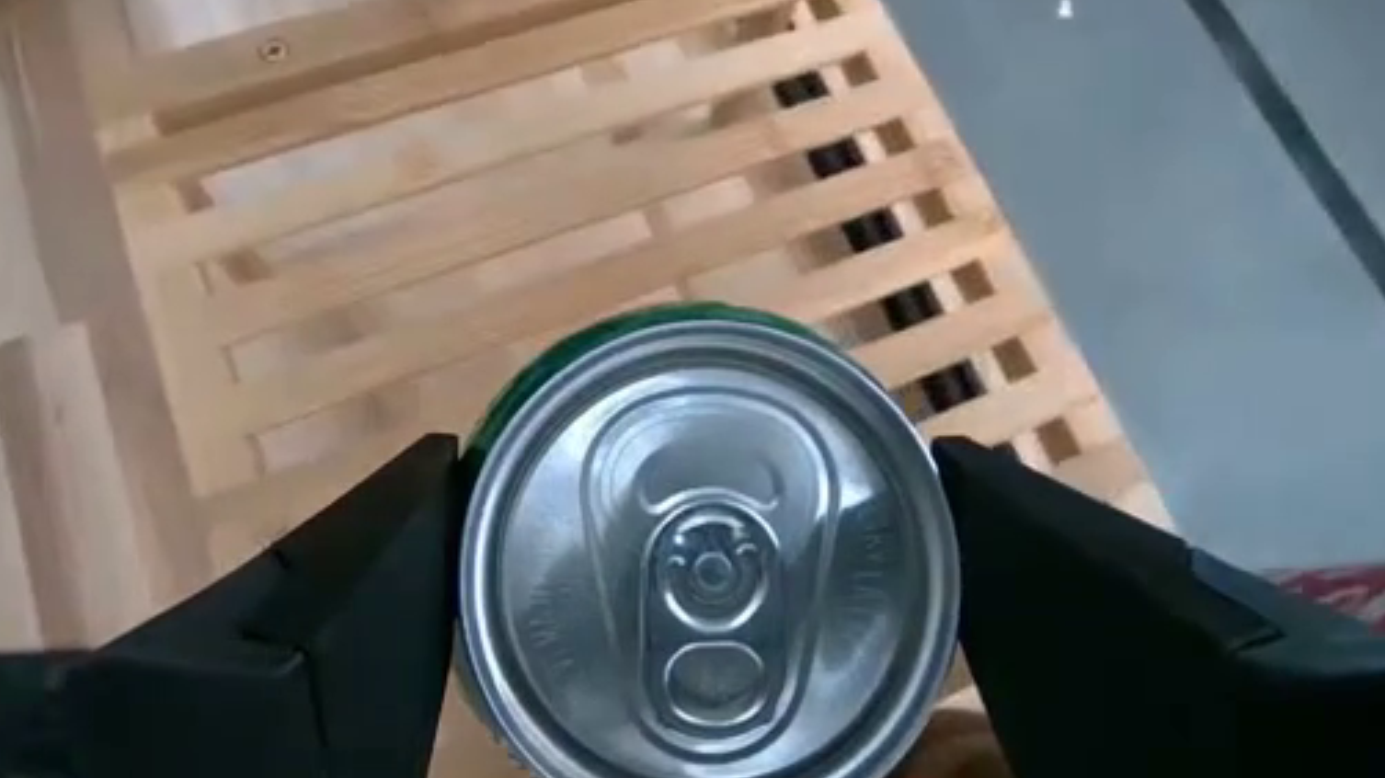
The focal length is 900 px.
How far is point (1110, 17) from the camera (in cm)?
161.7
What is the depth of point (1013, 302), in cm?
28.0
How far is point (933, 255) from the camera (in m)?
0.282
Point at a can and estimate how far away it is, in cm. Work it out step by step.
Position in the image: (713, 577)
Opposite edges: (462, 557), (955, 557)
Size in the image = 955 - 462 = 493 px
Physical size ≈ 5.3 cm
Distance = focal length · physical size / size in the image = 900 · 5.3 / 493 = 9.7 cm
